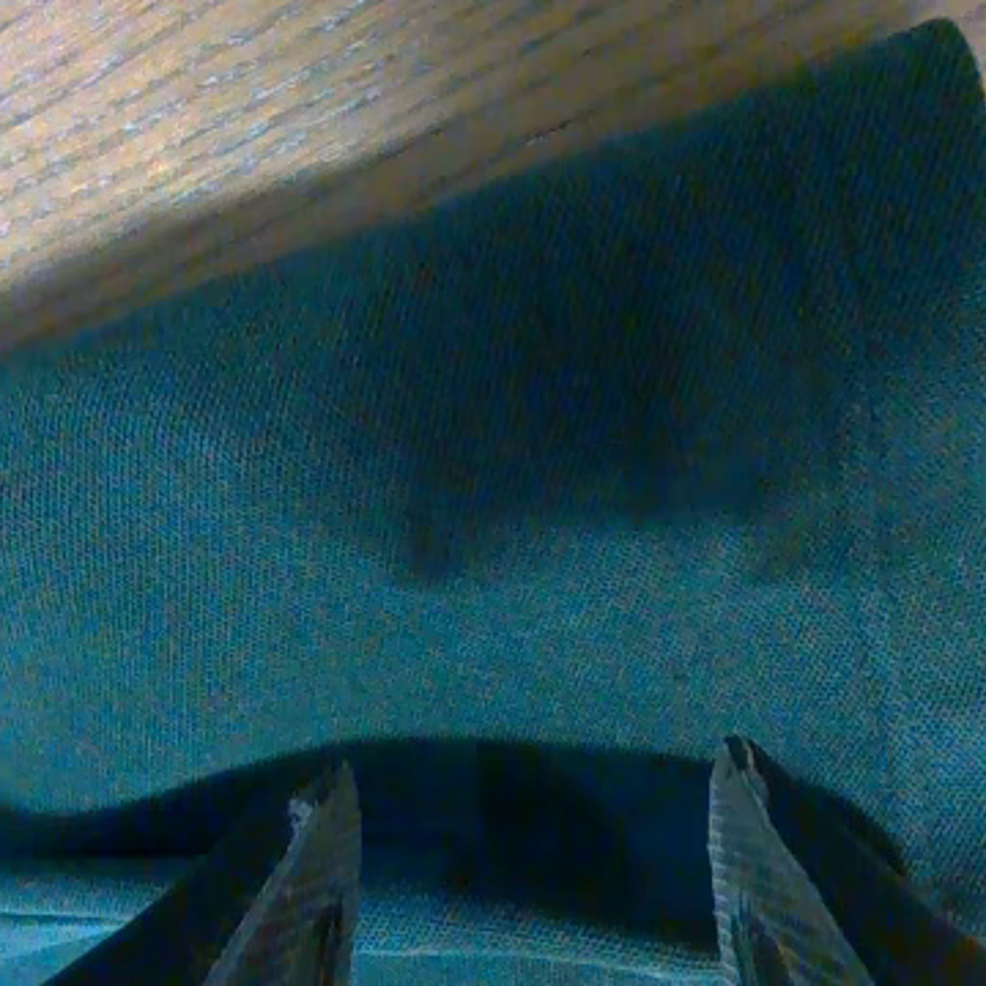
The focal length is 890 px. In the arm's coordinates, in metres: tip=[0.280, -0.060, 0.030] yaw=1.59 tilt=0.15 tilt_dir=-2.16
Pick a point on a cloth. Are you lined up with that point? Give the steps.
Cloth: pixel (510, 497)
Spot straight below the gripper: (561, 636)
Gap right in the image ≈ -0.008 m
Gap up in the image ≈ 0.022 m
Image right, in the arm's axes = (cos(yaw), sin(yaw)) = (cos(1.59), sin(1.59)) = (-0.019, 1.000)
Image up, in the arm's axes = (-sin(yaw), cos(yaw)) = (-1.000, -0.019)
Move = gap right × image right + gap up × image up = -0.008 × (-0.019, 1.000) + 0.022 × (-1.000, -0.019) = (-0.022, -0.008) m
Goal = tip + move = (0.280, -0.060) + (-0.022, -0.008) = (0.258, -0.068) m
Length of the move = √((-0.022)² + (-0.008)²) = 0.023 m
Lined up (within 0.02 m)? 0.023 ≥ 0.02, so no
